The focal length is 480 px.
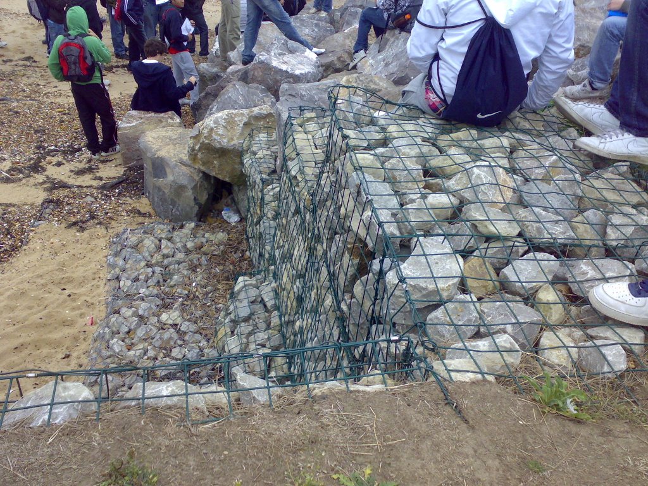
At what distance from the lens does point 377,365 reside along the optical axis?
2.14m

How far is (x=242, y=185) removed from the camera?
5273 millimetres

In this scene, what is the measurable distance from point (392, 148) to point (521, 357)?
5.29ft

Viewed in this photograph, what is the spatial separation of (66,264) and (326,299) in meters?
3.05

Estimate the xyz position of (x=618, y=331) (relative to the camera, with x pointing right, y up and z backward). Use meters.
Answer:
(1.28, -0.38, -2.08)

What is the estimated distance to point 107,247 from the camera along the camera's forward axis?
4.93 meters

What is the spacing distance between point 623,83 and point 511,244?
4.65 feet

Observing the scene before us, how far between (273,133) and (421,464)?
4074 mm

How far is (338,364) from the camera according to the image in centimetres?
215

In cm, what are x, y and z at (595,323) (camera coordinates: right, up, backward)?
(121, -36, -213)

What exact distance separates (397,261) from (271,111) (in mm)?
3364

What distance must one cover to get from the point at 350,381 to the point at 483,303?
2.34 feet

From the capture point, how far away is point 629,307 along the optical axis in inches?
80.0

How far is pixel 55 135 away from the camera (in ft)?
22.8

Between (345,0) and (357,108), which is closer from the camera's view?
(357,108)

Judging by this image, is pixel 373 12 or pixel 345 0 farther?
pixel 345 0

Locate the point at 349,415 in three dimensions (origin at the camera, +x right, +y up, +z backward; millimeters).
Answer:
(87, -589, -1637)

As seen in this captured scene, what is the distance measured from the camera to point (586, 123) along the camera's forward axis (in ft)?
10.9

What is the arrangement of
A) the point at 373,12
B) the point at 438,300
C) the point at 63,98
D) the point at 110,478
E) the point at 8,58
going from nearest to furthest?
the point at 110,478 < the point at 438,300 < the point at 373,12 < the point at 63,98 < the point at 8,58

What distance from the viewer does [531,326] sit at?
2.08 metres

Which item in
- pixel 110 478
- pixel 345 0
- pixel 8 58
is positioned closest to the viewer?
pixel 110 478

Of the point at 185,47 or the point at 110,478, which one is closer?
the point at 110,478

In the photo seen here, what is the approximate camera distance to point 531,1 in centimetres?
281
